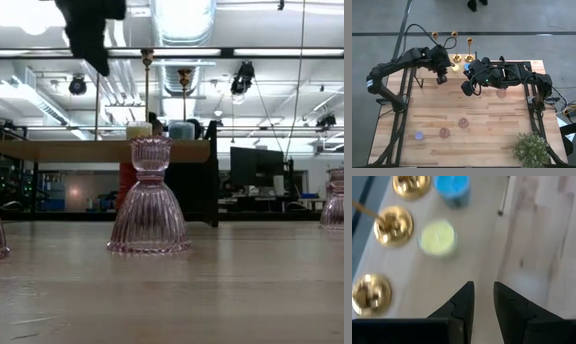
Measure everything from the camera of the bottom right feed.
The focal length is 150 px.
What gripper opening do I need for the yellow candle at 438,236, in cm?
5 cm
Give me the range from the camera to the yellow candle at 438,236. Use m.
0.20 m
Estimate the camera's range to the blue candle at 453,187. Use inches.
8 in
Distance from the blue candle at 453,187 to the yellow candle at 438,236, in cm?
7 cm
